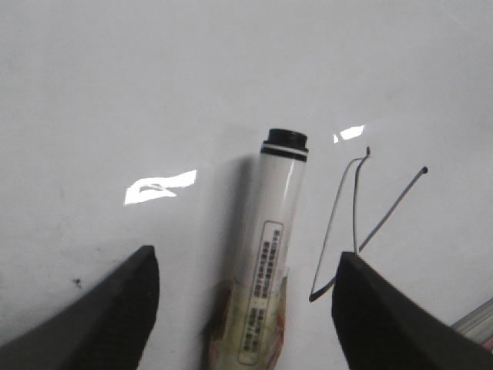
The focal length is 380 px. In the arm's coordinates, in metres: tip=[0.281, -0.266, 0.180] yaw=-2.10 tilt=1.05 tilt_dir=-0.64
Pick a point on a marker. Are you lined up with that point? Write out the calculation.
Marker: at (273, 230)
Going straight down, the gripper lands at: (245, 277)
Error right in the picture ≈ 0.006 m
Error up in the picture ≈ 0.010 m
Picture right, in the arm's axes = (cos(yaw), sin(yaw)) = (cos(-2.10), sin(-2.10)) = (-0.505, -0.863)
Picture up, in the arm's axes = (-sin(yaw), cos(yaw)) = (0.863, -0.505)
Move = error right * picture right + error up * picture up = 0.006 * (-0.505, -0.863) + 0.010 * (0.863, -0.505) = (0.006, -0.010) m
New position = tip + move = (0.281, -0.266) + (0.006, -0.010) = (0.287, -0.276) m
Distance to move = sqrt(0.006^2 + (-0.010)^2) = 0.012 m
Lined up (within 0.02 m)? 0.012 < 0.02, so yes
